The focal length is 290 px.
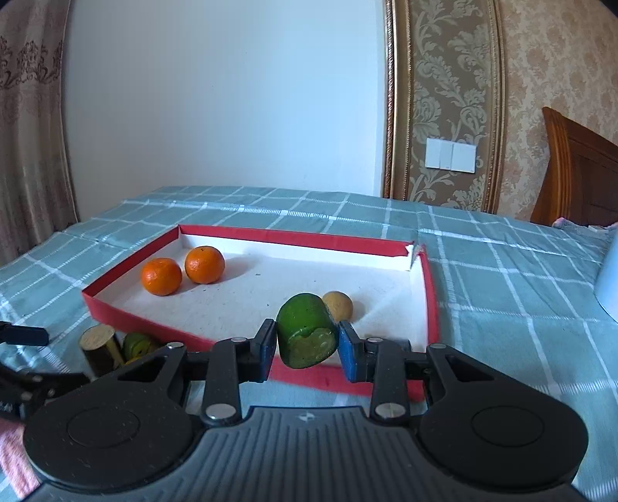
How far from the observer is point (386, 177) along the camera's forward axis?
0.797m

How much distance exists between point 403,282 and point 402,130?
1.986 feet

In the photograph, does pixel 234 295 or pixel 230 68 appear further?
pixel 230 68

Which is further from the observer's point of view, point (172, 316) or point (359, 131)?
point (359, 131)

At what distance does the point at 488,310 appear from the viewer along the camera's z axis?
25.7 cm

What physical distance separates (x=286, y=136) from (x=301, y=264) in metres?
0.640

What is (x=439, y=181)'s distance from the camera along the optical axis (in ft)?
2.617

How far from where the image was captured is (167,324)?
0.243 m

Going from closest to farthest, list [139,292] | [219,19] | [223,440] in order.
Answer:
1. [223,440]
2. [139,292]
3. [219,19]

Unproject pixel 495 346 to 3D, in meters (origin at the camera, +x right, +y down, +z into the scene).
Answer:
(0.170, 0.080, 0.211)

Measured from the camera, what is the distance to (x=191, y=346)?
0.188 metres

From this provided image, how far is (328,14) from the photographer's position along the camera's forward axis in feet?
2.167

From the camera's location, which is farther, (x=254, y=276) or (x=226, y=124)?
(x=226, y=124)

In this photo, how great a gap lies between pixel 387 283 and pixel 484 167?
0.740 metres

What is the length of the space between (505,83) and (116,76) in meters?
1.360

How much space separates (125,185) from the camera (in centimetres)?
93.0

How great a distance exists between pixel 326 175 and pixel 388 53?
1.429ft

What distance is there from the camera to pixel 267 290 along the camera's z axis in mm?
294

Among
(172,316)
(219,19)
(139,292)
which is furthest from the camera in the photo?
(219,19)

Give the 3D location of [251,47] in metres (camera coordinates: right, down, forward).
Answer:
(-0.171, -0.659, 0.720)

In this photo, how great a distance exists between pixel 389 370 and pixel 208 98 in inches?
38.19

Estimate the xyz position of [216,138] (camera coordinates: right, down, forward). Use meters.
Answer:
(-0.295, -0.391, 0.856)

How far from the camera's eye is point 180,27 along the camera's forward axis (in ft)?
2.234
